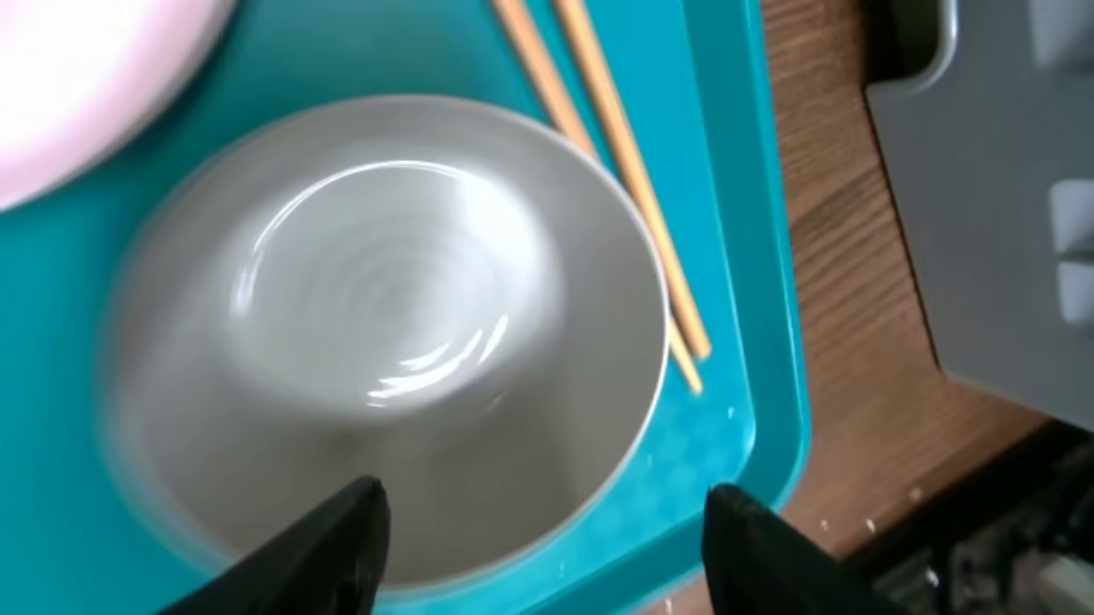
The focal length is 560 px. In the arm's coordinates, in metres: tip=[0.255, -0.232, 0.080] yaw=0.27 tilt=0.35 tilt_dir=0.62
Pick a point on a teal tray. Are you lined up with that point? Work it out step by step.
Teal tray: at (313, 52)
Going straight down, the gripper lands at: (457, 336)
Error right in the picture: about -0.031 m
Error up in the picture: about 0.078 m
Picture right, in the arm's axes = (cos(yaw), sin(yaw)) = (cos(0.27), sin(0.27)) = (0.964, 0.267)
Picture up, in the arm's axes = (-sin(yaw), cos(yaw)) = (-0.267, 0.964)
Move = error right * picture right + error up * picture up = -0.031 * (0.964, 0.267) + 0.078 * (-0.267, 0.964) = (-0.051, 0.067) m
Goal = tip + move = (0.255, -0.232) + (-0.051, 0.067) = (0.204, -0.165) m
Length of the move = sqrt((-0.051)^2 + 0.067^2) = 0.084 m
Lined up (within 0.02 m)? 0.084 >= 0.02, so no
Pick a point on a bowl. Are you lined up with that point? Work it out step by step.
Bowl: at (388, 315)
Going straight down, the gripper lands at: (457, 336)
Error right in the picture: about -0.019 m
Error up in the picture: about 0.009 m
Picture right, in the arm's axes = (cos(yaw), sin(yaw)) = (cos(0.27), sin(0.27)) = (0.964, 0.267)
Picture up, in the arm's axes = (-sin(yaw), cos(yaw)) = (-0.267, 0.964)
Move = error right * picture right + error up * picture up = -0.019 * (0.964, 0.267) + 0.009 * (-0.267, 0.964) = (-0.021, 0.004) m
Goal = tip + move = (0.255, -0.232) + (-0.021, 0.004) = (0.234, -0.228) m
Length of the move = sqrt((-0.021)^2 + 0.004^2) = 0.021 m
Lined up (within 0.02 m)? 0.021 >= 0.02, so no
